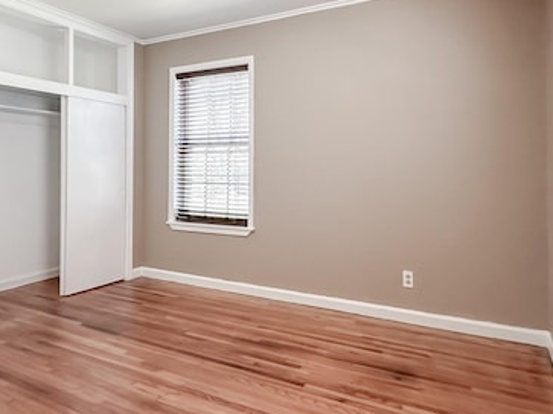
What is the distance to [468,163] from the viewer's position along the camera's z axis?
8.97 feet

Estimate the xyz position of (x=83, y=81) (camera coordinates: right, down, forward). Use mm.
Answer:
(-2040, -1354, 4005)

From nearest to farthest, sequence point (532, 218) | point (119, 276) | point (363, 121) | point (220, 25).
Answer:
point (532, 218) → point (363, 121) → point (220, 25) → point (119, 276)

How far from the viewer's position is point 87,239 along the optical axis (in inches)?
155

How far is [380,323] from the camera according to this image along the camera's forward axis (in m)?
3.07

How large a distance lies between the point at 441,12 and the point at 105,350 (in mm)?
3373

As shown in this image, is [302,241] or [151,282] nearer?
[302,241]

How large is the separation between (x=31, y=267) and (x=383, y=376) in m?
3.87

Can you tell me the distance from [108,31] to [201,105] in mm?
1215

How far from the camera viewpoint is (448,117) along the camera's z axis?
276cm

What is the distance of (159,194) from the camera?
4.29m

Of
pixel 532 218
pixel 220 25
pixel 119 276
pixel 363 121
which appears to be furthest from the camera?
pixel 119 276

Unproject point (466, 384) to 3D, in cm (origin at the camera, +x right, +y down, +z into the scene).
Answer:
(106, 96, 221)

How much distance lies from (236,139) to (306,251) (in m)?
1.29

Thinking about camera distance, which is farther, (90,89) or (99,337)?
(90,89)

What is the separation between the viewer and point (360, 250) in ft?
10.5

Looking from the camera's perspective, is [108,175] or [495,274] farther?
[108,175]

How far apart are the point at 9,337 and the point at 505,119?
3.86 m

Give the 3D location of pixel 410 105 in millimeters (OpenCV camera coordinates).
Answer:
(1054, -804, 2886)

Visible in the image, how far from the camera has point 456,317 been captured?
9.48 feet

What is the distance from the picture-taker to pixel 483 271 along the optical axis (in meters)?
2.77

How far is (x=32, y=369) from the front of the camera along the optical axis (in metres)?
2.50

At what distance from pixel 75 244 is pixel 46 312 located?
66 cm
